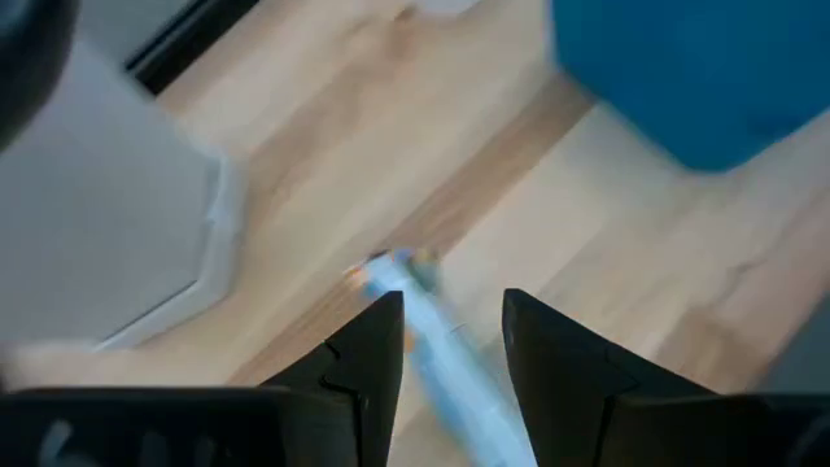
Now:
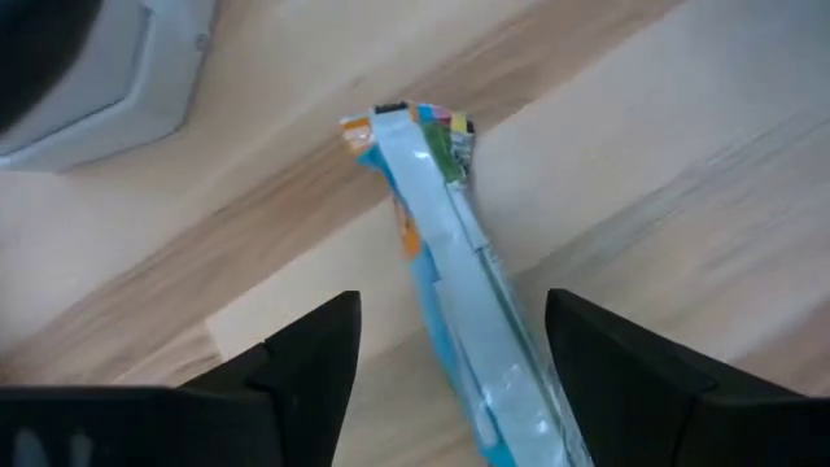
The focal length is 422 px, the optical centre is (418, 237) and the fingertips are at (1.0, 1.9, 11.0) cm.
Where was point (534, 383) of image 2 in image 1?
[507, 421]
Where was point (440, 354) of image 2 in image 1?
[442, 417]
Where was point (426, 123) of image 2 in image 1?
[402, 260]
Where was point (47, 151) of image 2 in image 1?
[134, 331]
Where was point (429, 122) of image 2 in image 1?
[405, 259]
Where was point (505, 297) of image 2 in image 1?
[479, 359]
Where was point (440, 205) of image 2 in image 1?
[424, 309]
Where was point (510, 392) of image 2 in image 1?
[494, 426]
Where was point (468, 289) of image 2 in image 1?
[453, 360]
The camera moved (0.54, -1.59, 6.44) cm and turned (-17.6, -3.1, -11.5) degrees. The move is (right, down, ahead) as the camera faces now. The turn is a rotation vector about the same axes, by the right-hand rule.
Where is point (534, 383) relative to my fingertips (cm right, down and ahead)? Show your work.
Same point in image 1: (507, 421)
Lens distortion: small
With the camera's turn undone = (507, 421) rotated by (17.6, 3.1, 11.5) degrees = (499, 298)
Parallax in y = 298 - 383 = -85 px
Pixels from centre = 298 - 237 = 61 px
Depth = (focal length * move down - pixels from centre * move ahead) / parallax = (422 * (-1.59) - 61 * 6.44) / (-85) = (-670.98 - 392.84) / (-85) = -1063.82 / (-85) = 12.5 cm
Right of the camera = (x - centre x) * depth / focal length = (534 - 418) * 12.5 / 422 = 3.4 cm
Down from the camera = (y - centre y) * depth / focal length = (383 - 237) * 12.5 / 422 = 4.3 cm
From the fingertips = (right, down, depth) - fingertips = (3.4, 4.3, 12.5) - (1.0, 1.9, 11.0) = (2.4, 2.4, 1.5) cm
Between the fingers? no
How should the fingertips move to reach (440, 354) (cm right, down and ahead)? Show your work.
Same point in image 1: (442, 417)
Lens distortion: small
With the camera's turn undone = (442, 417) rotated by (17.6, 3.1, 11.5) degrees = (441, 282)
Parallax in y = 282 - 354 = -72 px
Pixels from centre = 282 - 237 = 45 px
Depth = (focal length * move down - pixels from centre * move ahead) / parallax = (422 * (-1.59) - 45 * 6.44) / (-72) = (-670.98 - 289.8) / (-72) = -960.78 / (-72) = 13.3 cm
Right of the camera = (x - centre x) * depth / focal length = (440 - 418) * 13.3 / 422 = 0.7 cm
Down from the camera = (y - centre y) * depth / focal length = (354 - 237) * 13.3 / 422 = 3.7 cm
From the fingertips = (right, down, depth) - fingertips = (0.7, 3.7, 13.3) - (1.0, 1.9, 11.0) = (-0.3, 1.8, 2.3) cm
Between the fingers? no
